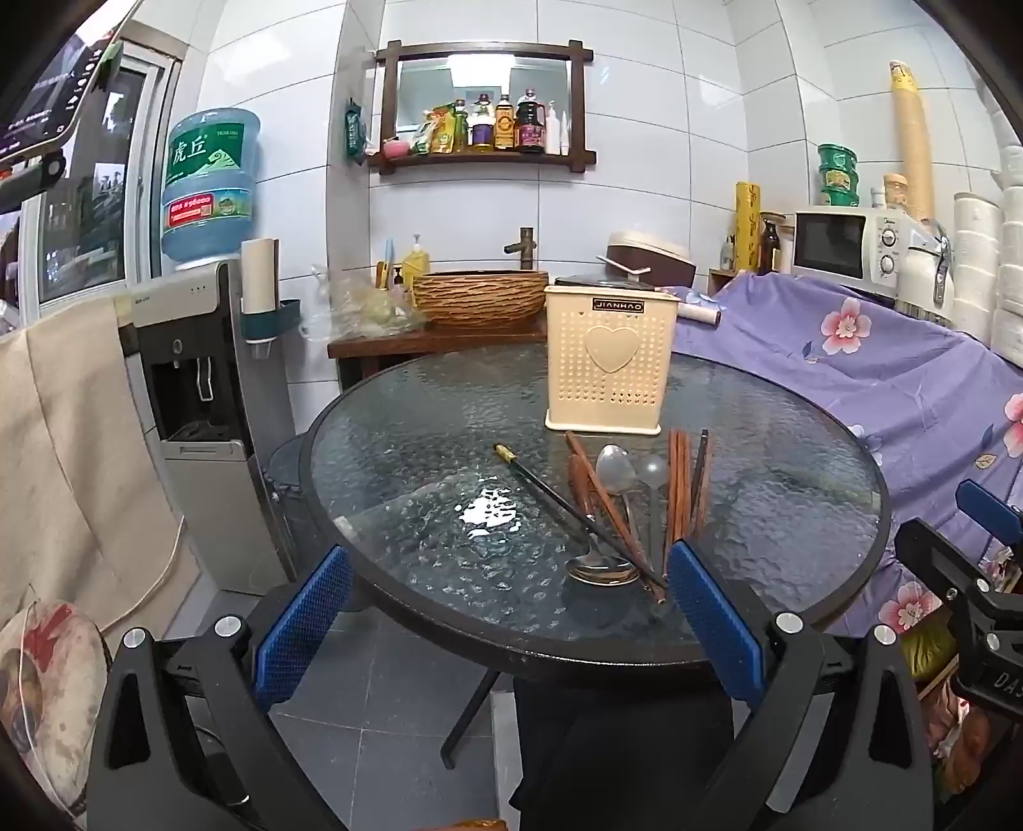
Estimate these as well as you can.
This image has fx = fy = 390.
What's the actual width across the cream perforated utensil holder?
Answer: 5.2 inches
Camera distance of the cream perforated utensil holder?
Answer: 15.9 inches
